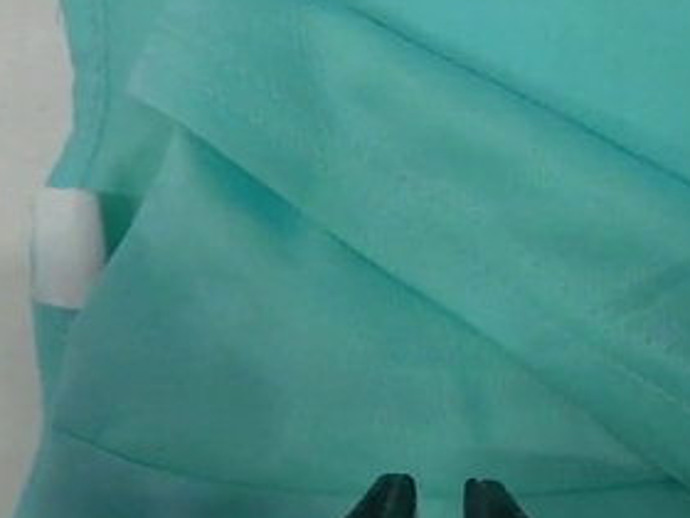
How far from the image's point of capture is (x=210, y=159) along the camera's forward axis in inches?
8.20

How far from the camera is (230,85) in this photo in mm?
195

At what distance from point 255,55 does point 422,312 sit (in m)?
0.060

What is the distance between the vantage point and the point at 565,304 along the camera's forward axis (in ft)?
0.555

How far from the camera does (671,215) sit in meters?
0.159

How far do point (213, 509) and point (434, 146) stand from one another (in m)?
0.086

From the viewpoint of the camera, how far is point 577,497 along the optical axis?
0.168 metres

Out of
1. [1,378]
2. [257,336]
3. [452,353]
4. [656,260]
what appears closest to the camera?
[656,260]

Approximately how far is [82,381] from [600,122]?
0.396ft

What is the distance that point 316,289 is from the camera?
19.7 cm

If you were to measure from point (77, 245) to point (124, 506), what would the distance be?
0.189 feet

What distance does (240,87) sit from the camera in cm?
19.5

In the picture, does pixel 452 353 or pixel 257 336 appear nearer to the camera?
pixel 452 353

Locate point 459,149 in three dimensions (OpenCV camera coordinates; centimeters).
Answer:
(2.1, -2.0, 18.0)

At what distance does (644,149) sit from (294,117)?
0.067 m

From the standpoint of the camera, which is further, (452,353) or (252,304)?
(252,304)

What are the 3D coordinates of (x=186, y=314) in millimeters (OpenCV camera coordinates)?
(-33, 12, 211)

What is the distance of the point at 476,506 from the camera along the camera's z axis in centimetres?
12.3

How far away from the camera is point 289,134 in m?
0.191

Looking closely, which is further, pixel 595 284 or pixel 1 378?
pixel 1 378

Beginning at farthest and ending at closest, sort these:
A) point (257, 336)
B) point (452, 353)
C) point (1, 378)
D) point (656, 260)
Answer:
point (1, 378) > point (257, 336) > point (452, 353) > point (656, 260)

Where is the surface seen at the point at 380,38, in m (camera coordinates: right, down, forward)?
(0.007, -0.041, 0.189)

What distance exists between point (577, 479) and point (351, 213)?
0.066 meters
